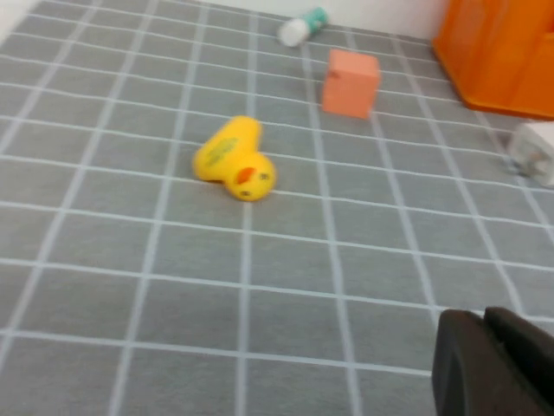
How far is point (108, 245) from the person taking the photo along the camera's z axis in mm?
263

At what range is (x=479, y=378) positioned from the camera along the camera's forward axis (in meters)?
0.082

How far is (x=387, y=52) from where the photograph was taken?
1.664 feet

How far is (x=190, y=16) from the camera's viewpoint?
1.631ft

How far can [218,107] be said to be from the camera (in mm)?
381

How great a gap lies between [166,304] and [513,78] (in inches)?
13.27

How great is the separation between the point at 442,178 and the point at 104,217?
0.221m

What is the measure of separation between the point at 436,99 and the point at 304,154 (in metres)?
0.161

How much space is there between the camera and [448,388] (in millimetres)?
102

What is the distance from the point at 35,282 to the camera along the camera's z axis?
0.239 metres

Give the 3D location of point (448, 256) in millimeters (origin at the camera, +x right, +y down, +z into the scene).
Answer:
(99, 23, 297)

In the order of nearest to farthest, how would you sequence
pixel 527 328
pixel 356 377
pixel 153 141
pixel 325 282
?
pixel 527 328, pixel 356 377, pixel 325 282, pixel 153 141

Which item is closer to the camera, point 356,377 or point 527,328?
point 527,328

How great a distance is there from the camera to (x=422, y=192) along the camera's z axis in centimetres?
34.0

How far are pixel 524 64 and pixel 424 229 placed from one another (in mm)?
195

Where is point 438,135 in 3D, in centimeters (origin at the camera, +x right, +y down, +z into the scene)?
(12.5, -6.0, 39.9)

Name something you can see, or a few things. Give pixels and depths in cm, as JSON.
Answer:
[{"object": "salmon cube", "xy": [351, 82], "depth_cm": 38.4}, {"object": "white-and-green glue stick", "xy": [302, 26], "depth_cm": 47.9}, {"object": "yellow toy duck", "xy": [235, 161], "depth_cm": 28.8}]

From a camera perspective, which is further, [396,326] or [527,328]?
[396,326]
